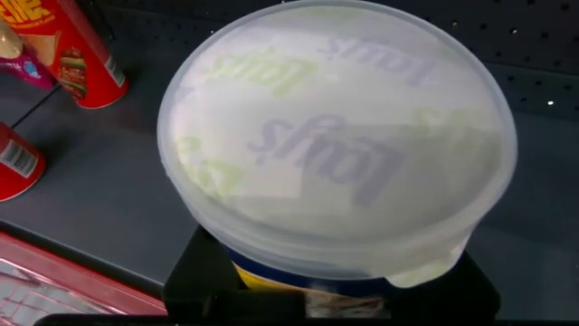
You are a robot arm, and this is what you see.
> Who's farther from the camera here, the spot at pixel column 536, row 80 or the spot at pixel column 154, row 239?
the spot at pixel column 536, row 80
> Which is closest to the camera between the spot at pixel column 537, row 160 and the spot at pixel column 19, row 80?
the spot at pixel column 537, row 160
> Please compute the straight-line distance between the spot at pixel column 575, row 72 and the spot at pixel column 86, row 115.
0.507m
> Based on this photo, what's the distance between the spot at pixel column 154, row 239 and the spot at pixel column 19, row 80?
0.334m
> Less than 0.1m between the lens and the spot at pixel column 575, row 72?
no
